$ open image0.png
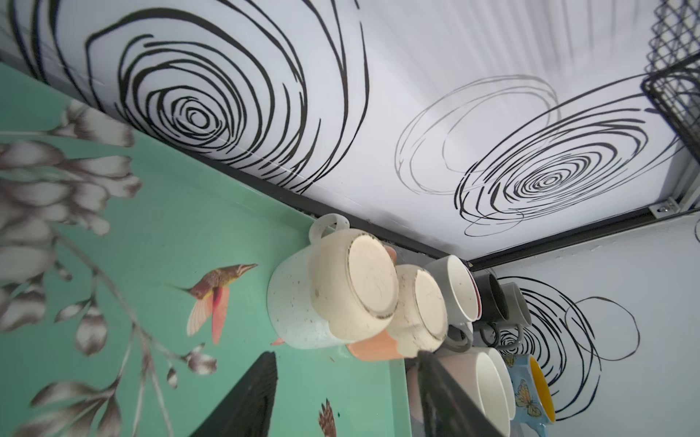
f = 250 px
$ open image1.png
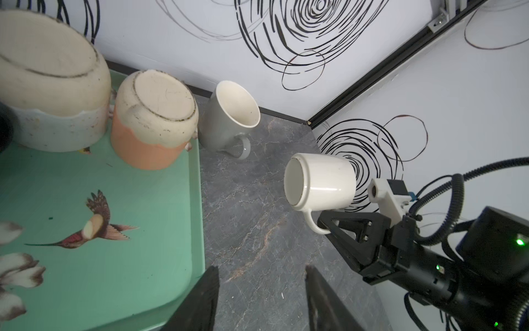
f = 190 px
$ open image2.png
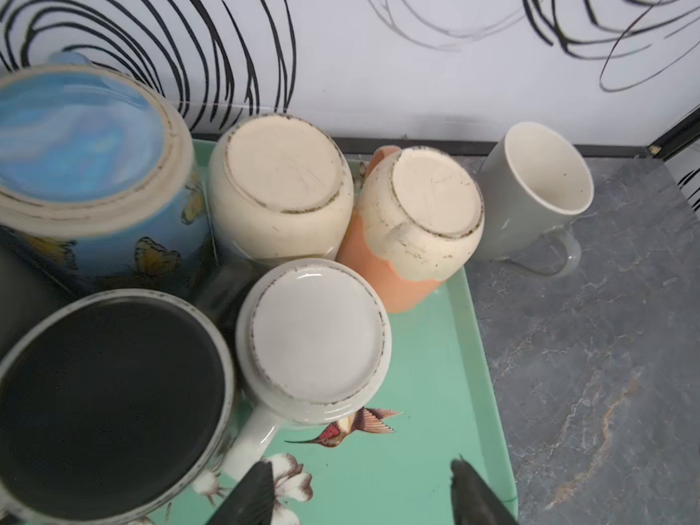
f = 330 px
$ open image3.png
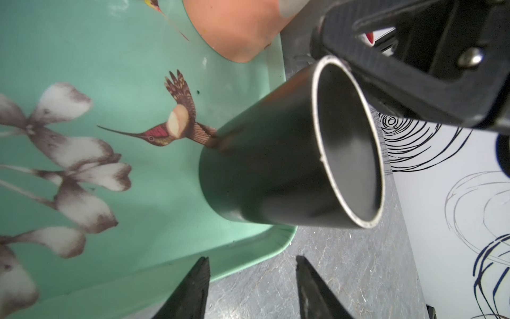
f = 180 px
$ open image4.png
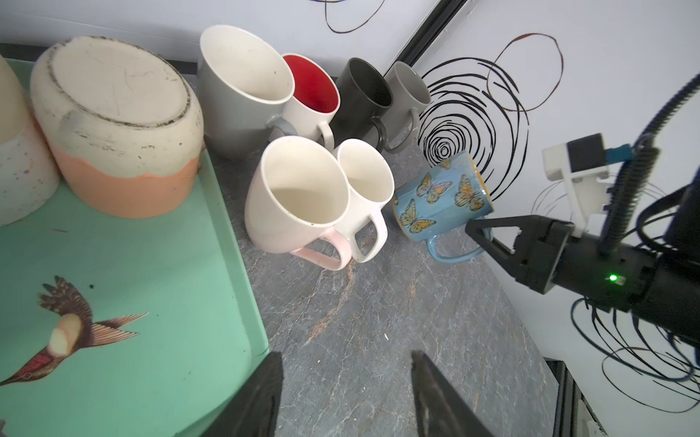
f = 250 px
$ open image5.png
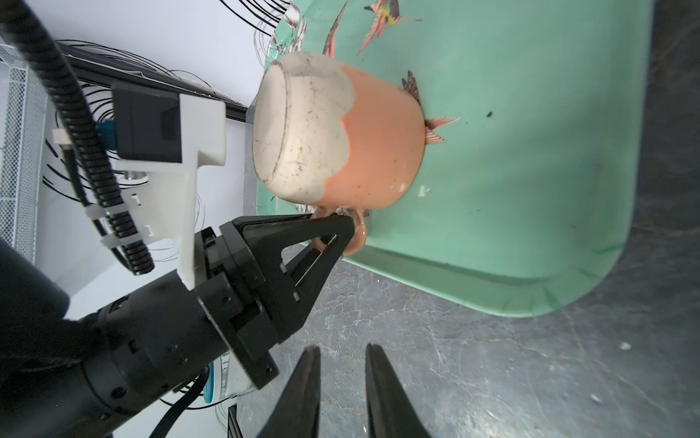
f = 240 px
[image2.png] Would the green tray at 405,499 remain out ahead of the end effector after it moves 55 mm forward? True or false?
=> True
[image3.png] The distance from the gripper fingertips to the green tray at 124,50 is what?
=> ~147 mm
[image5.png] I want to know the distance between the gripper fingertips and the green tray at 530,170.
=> ~118 mm
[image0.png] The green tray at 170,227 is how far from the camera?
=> ~190 mm
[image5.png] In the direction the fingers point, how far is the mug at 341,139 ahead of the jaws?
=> ~77 mm
